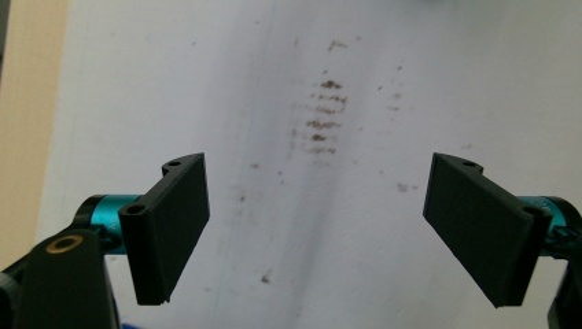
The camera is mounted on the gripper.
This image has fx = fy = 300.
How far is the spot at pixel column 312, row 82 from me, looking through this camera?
252 mm
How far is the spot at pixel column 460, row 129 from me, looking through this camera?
235 mm
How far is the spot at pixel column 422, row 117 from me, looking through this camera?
239 mm
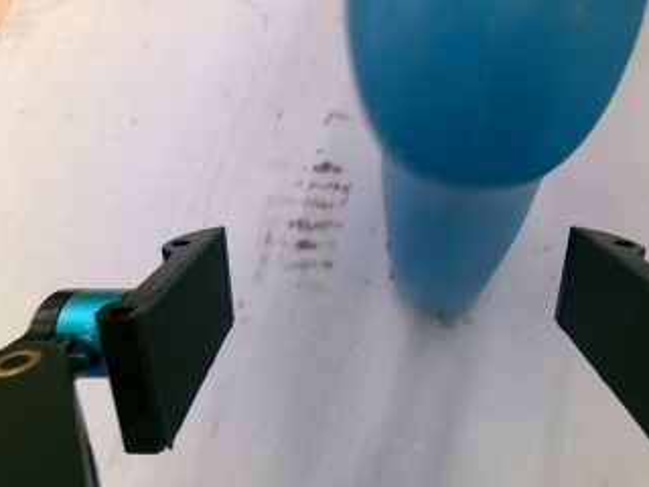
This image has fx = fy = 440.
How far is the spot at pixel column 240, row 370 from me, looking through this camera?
217 mm
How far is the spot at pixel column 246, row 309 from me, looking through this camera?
227 mm
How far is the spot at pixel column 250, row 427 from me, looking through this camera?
207 mm
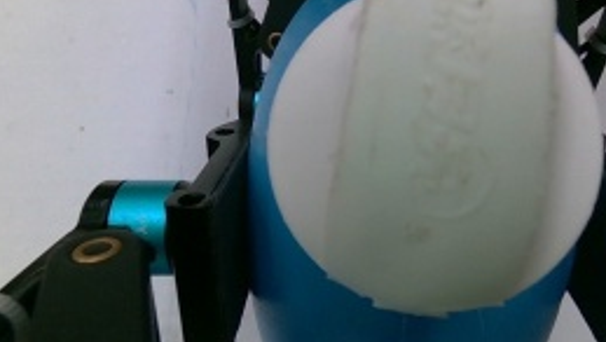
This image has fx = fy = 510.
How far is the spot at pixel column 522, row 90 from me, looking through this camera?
58 mm
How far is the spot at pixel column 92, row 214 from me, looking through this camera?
88 mm
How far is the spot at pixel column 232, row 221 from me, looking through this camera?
89 mm
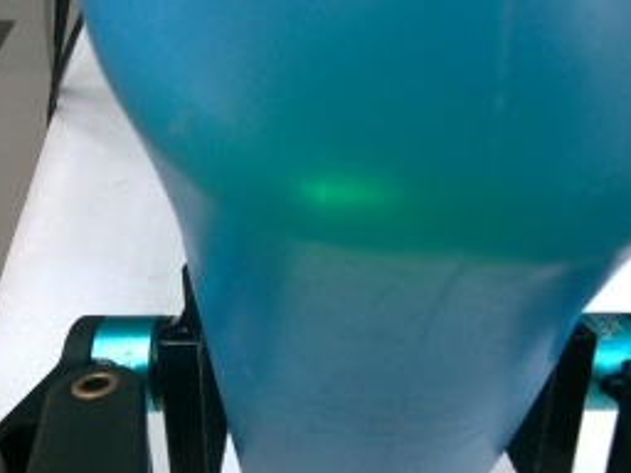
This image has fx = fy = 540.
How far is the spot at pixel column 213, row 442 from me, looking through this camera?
84 mm
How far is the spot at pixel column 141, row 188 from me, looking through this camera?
351 mm
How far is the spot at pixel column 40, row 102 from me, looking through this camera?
1392 mm
